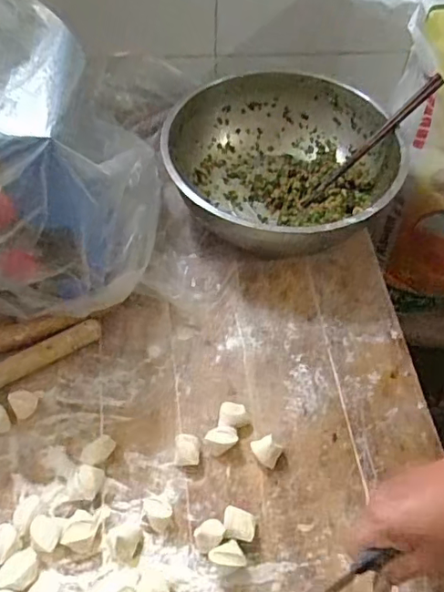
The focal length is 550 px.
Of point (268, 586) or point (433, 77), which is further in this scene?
point (433, 77)

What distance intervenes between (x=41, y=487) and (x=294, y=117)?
0.601 m

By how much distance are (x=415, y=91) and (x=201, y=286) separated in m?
0.389

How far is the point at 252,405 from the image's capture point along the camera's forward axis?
0.595 m

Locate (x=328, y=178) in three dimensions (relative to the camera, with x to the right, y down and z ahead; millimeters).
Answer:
(148, -162, 760)

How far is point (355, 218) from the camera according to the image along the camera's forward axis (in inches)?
24.07

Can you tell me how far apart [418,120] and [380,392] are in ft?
1.403

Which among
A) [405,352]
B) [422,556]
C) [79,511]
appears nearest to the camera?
[422,556]

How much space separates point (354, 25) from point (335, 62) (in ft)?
0.384

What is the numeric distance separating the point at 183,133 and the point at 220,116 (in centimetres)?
6.7

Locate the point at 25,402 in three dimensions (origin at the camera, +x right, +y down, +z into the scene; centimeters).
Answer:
(-20.5, 11.1, 58.3)

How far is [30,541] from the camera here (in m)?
0.506

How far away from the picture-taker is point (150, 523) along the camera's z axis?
1.713ft

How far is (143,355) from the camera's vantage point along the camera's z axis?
633 millimetres

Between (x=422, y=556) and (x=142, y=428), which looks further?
(x=142, y=428)

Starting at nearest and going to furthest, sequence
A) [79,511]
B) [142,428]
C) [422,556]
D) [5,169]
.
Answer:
[422,556], [5,169], [79,511], [142,428]

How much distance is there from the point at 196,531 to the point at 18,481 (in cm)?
18.4

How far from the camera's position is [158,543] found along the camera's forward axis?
514 mm

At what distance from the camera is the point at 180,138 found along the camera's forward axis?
0.769 metres

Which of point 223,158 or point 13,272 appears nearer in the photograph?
point 13,272

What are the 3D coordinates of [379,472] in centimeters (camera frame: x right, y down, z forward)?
(16.1, 18.0, 55.7)

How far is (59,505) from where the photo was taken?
0.531 m

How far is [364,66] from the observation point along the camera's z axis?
36.80 inches
